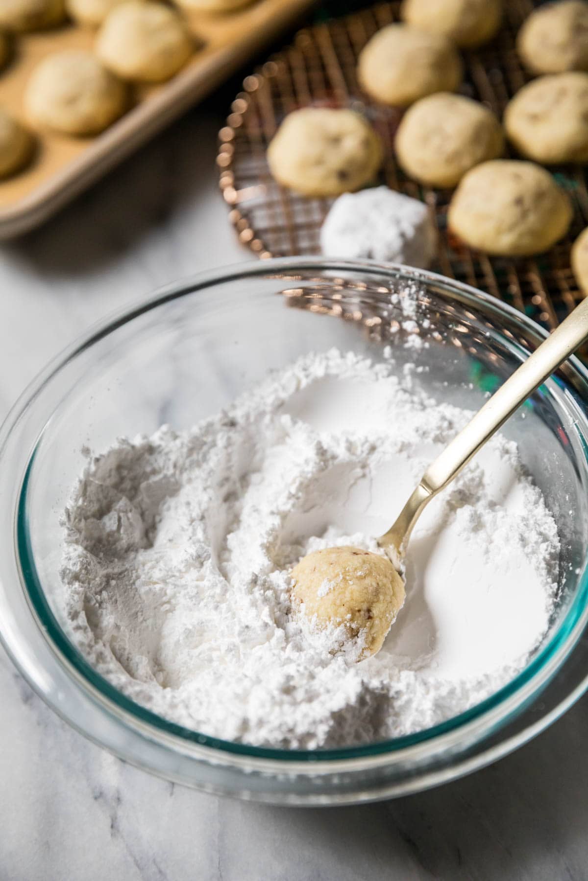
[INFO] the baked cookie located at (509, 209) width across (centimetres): 4.1
